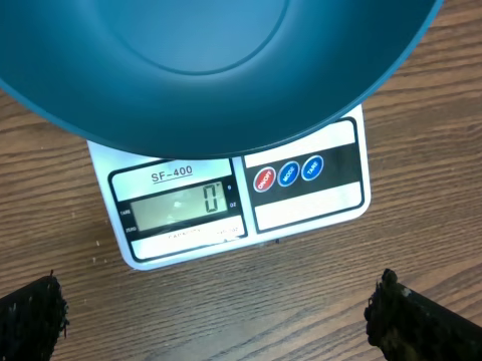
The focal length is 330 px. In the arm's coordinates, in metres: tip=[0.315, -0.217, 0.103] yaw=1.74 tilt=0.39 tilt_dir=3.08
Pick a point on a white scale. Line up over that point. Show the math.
White scale: at (195, 209)
Going straight down, the gripper lands at: (207, 227)
Offset right in the image ≈ -0.006 m
Offset up in the image ≈ 0.011 m
Image right, in the arm's axes = (cos(yaw), sin(yaw)) = (cos(1.74), sin(1.74)) = (-0.168, 0.986)
Image up, in the arm's axes = (-sin(yaw), cos(yaw)) = (-0.986, -0.168)
Move = offset right · image right + offset up · image up = -0.006 · (-0.168, 0.986) + 0.011 · (-0.986, -0.168) = (-0.010, -0.008) m
Target = tip + move = (0.315, -0.217) + (-0.010, -0.008) = (0.305, -0.225) m
Length of the move = √((-0.010)² + (-0.008)²) = 0.013 m
Lined up already (within 0.02 m)? 0.013 < 0.02, so yes
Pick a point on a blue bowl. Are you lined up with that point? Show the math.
Blue bowl: at (186, 79)
Going straight down, the gripper lands at: (207, 227)
Offset right in the image ≈ -0.012 m
Offset up in the image ≈ 0.081 m
Image right, in the arm's axes = (cos(yaw), sin(yaw)) = (cos(1.74), sin(1.74)) = (-0.168, 0.986)
Image up, in the arm's axes = (-sin(yaw), cos(yaw)) = (-0.986, -0.168)
Move = offset right · image right + offset up · image up = -0.012 · (-0.168, 0.986) + 0.081 · (-0.986, -0.168) = (-0.078, -0.025) m
Target = tip + move = (0.315, -0.217) + (-0.078, -0.025) = (0.237, -0.242) m
Length of the move = √((-0.078)² + (-0.025)²) = 0.082 m
Lined up (within 0.02 m)? 0.082 ≥ 0.02, so no
